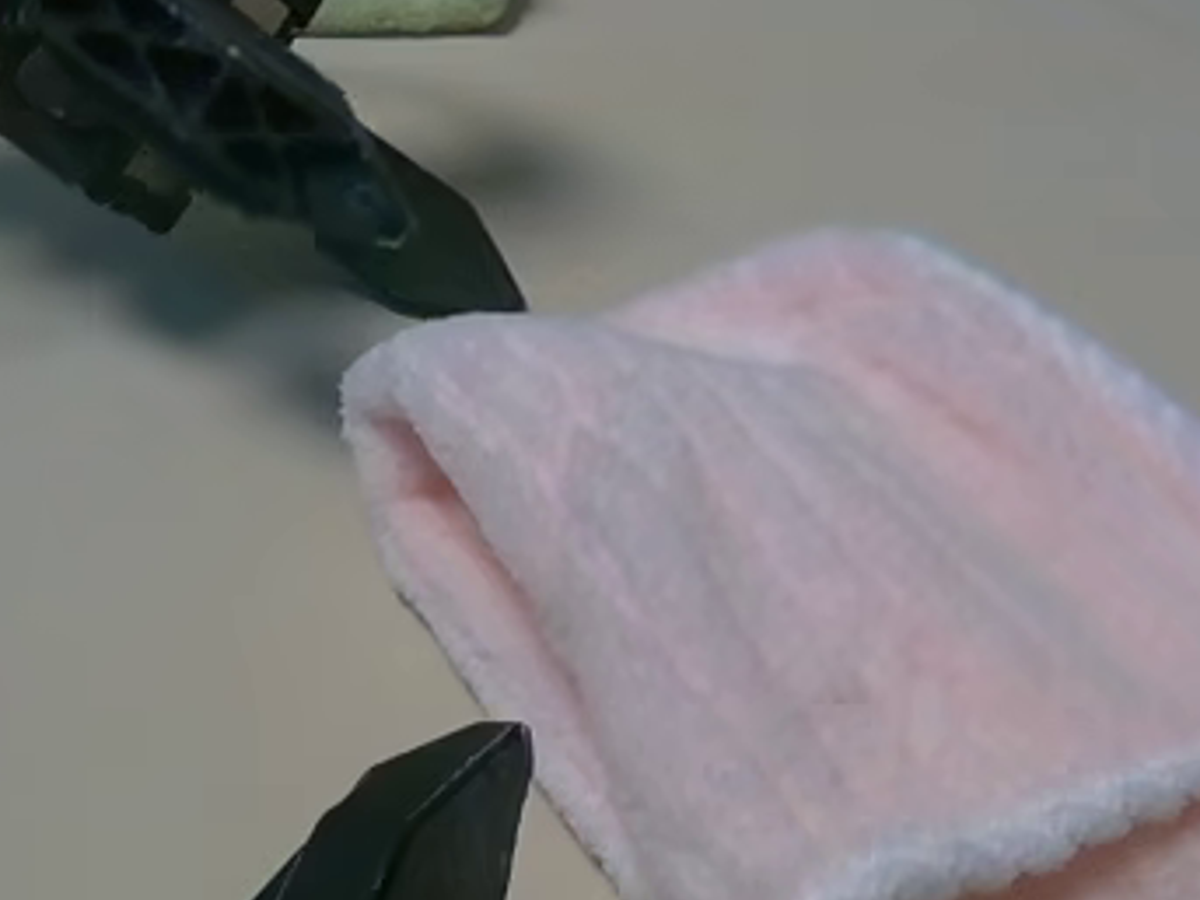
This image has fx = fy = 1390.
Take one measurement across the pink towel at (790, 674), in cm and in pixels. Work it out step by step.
True size ≈ 13.8 cm
Edge pixels: (568, 820), (1186, 417)
Size in pixels = √((1186 - 568)² + (820 - 417)²) = 738 px
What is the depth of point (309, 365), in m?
0.347
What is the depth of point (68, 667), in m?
0.269
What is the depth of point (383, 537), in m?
0.286
